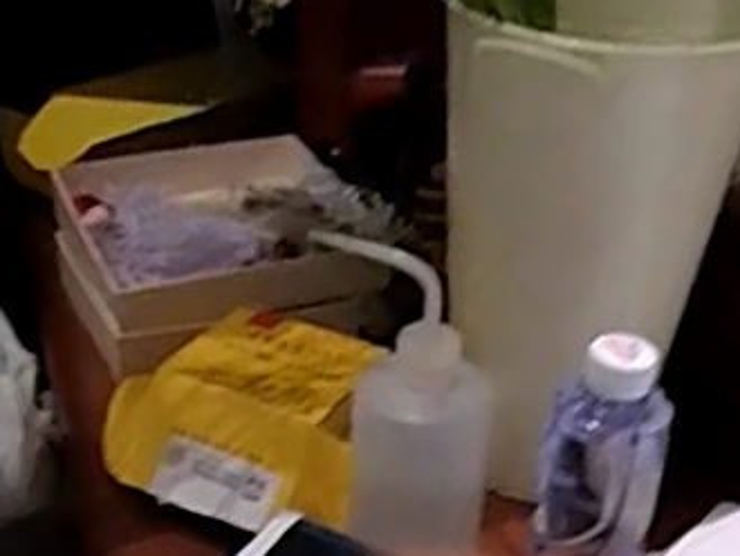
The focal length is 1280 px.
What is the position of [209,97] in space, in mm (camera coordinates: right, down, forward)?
(-132, -147, 1061)

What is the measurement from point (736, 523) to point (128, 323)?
1.314 feet

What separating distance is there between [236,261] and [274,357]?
0.365ft

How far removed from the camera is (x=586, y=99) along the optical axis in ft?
2.235

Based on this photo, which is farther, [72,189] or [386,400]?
[72,189]

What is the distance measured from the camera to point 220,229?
896 mm

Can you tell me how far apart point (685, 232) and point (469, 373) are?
16.0cm

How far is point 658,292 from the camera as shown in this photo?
73.1cm

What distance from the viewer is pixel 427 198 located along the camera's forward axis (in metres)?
0.906

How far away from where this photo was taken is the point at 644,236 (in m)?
0.712

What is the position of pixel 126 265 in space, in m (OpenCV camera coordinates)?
(-0.167, -0.008, 0.878)

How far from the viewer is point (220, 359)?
30.25 inches

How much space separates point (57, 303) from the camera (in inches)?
37.95

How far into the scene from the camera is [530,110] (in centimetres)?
69.7

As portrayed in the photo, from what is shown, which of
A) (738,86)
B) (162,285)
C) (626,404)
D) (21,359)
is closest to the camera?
(626,404)

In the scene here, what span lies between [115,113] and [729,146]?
0.518 metres

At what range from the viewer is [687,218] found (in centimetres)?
70.9

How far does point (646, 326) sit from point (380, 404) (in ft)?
0.639

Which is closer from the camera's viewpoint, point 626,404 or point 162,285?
point 626,404

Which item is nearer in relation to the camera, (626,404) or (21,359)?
(626,404)

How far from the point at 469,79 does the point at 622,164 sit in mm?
93

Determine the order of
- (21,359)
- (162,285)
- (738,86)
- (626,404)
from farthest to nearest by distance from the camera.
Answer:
(21,359)
(162,285)
(738,86)
(626,404)

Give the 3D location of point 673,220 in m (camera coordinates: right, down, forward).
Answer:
(0.165, -0.030, 0.708)
